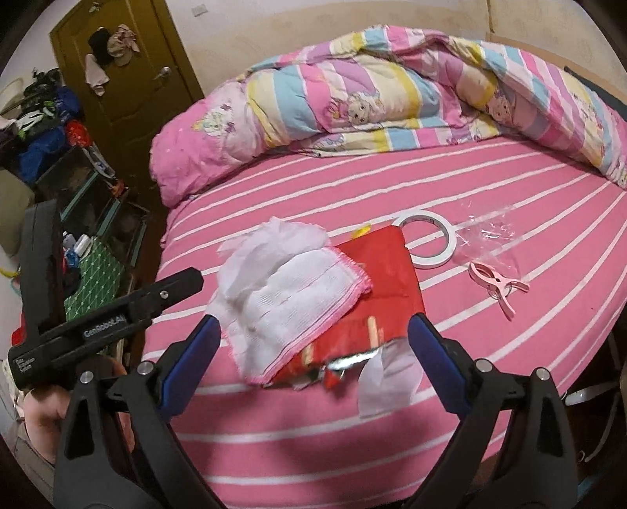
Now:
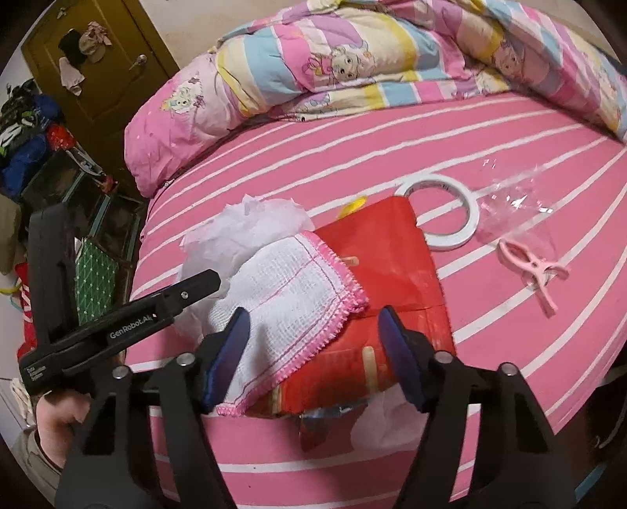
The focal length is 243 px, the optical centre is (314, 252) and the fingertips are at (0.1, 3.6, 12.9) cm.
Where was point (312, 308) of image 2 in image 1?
[337, 290]
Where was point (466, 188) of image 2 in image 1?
[448, 222]
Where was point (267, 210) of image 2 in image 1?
[295, 229]
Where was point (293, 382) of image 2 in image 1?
[322, 340]
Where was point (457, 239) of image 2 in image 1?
[436, 260]
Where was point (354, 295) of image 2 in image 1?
[365, 282]
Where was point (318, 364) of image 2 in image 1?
[340, 327]
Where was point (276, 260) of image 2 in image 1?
[309, 263]
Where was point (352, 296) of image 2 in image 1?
[363, 282]
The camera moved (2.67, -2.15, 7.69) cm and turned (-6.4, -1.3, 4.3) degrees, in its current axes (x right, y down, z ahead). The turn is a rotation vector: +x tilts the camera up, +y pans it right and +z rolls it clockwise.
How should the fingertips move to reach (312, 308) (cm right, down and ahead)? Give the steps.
Same point in image 1: (337, 290)
Lens distortion: small
Without the rotation = (337, 290) rotated by (6.4, 1.3, -4.3) degrees = (344, 261)
Parallax in y = 261 - 308 = -47 px
Pixels from centre = 261 - 252 = 9 px
Depth = (focal length * move down - pixels from centre * move ahead) / parallax = (243 * (-2.15) - 9 * 7.69) / (-47) = (-522.45 - 69.21) / (-47) = -591.66 / (-47) = 12.6 cm
Right of the camera = (x - centre x) * depth / focal length = (312 - 314) * 12.6 / 243 = -0.1 cm
Down from the camera = (y - centre y) * depth / focal length = (308 - 252) * 12.6 / 243 = 2.9 cm
From the fingertips = (right, down, depth) - fingertips = (-0.1, 2.9, 12.6) - (0.1, 3.6, 12.9) = (-0.2, -0.7, -0.3) cm
Is that point where the fingertips would close? yes
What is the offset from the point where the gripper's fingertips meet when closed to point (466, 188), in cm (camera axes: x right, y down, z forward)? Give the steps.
Same point in image 1: (448, 222)
Lens distortion: too large to triangulate
Depth: about 23.7 cm
Right of the camera: about 17.8 cm
Down from the camera: about -7.5 cm
From the fingertips = (right, down, depth) - fingertips = (17.8, -7.5, 23.7) - (0.1, 3.6, 12.9) = (17.7, -11.1, 10.8) cm
Is that point where the fingertips would close? no
